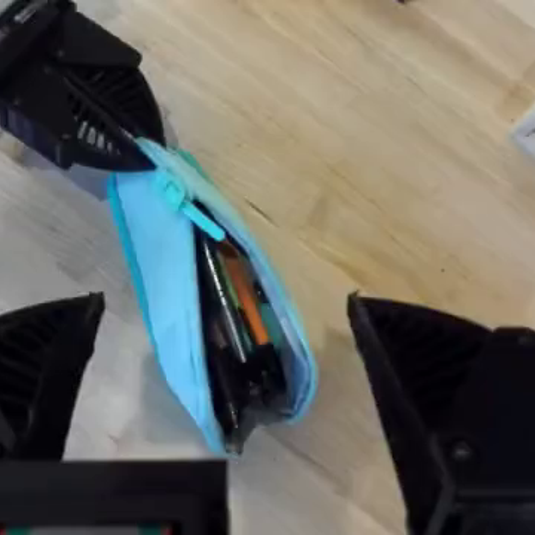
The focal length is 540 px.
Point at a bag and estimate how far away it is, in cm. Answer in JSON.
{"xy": [225, 327], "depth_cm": 39.2}
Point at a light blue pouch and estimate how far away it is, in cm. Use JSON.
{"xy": [156, 198], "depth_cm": 36.8}
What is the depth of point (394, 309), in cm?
16.2
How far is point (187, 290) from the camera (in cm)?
34.4
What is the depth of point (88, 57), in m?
0.347
